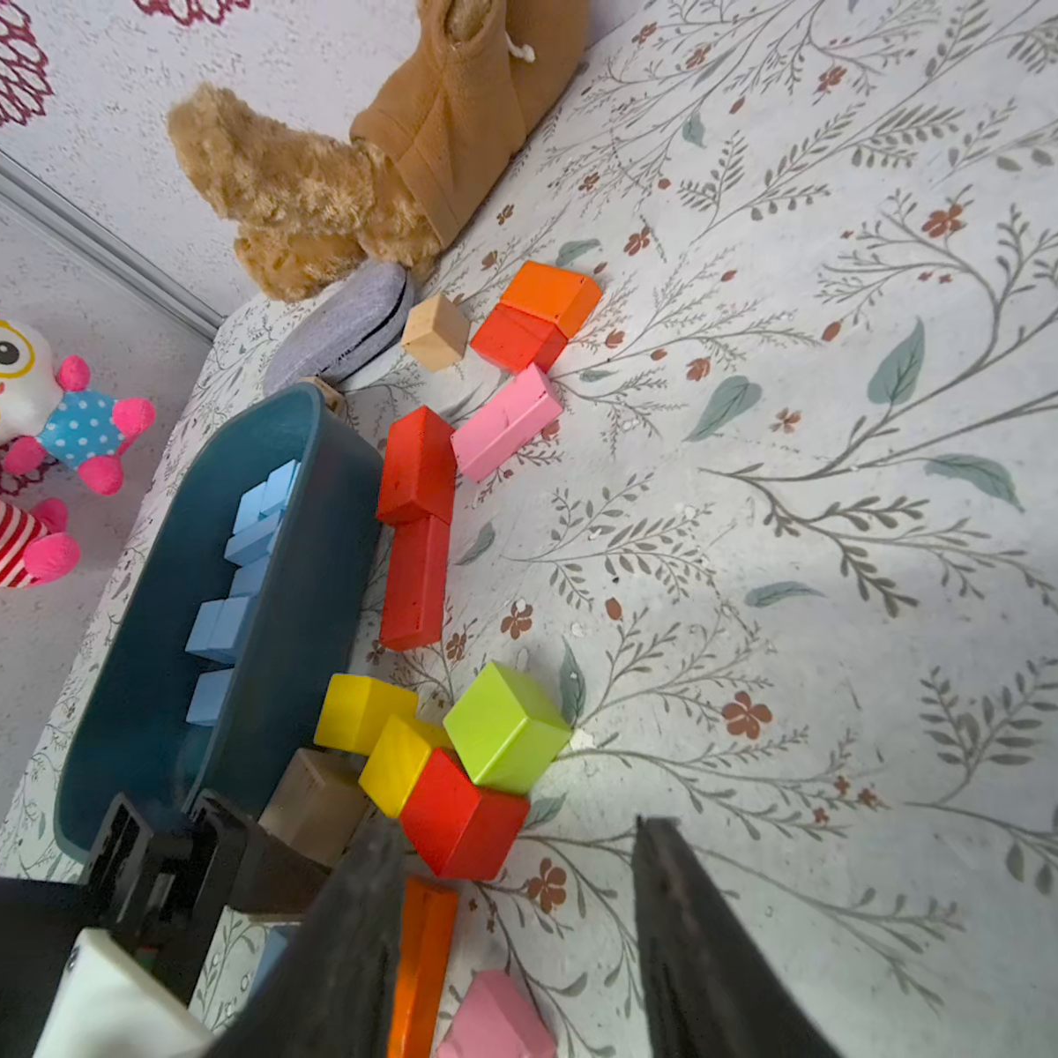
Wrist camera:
Check which of the red cube at x=463, y=824 and the blue block at x=251, y=545 is farther from the camera.
Options: the red cube | the blue block
the blue block
I'm about to grab the red cube at x=463, y=824. How wide is it?
Options: 1.6 inches | 2.5 inches
1.6 inches
